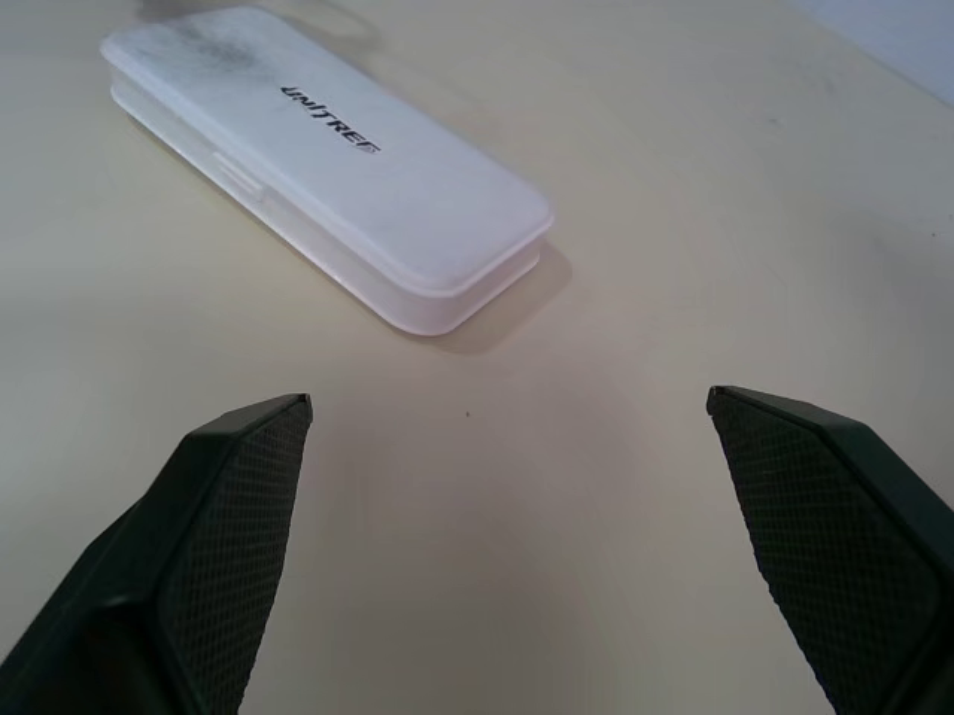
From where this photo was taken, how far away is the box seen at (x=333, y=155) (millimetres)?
208 millimetres.
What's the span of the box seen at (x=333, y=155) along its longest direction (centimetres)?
Estimated 17.6 centimetres.
